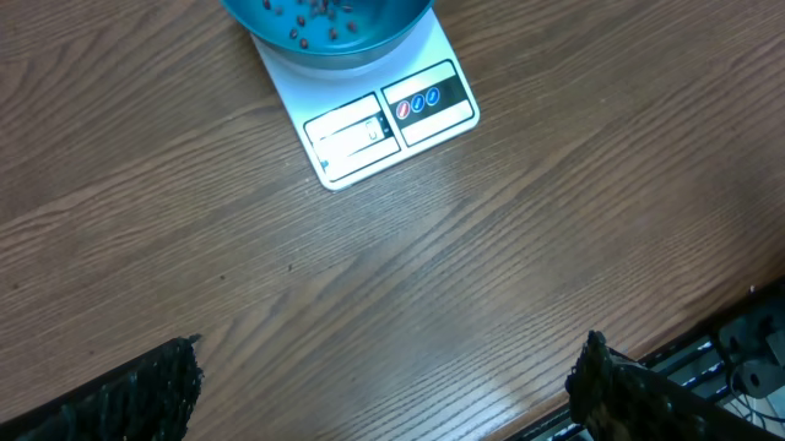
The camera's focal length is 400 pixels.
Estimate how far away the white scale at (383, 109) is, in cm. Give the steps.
True span ≈ 15.2 cm
Opposite edges: (291, 117), (449, 43)
Span in the image = √((449 - 291)² + (117 - 43)²) = 174 px
Depth = focal length × true span / span in the image = 400 × 15.2 / 174 = 34.9 cm
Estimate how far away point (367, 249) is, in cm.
35.1
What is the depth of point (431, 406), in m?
0.34
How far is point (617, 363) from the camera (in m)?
0.08
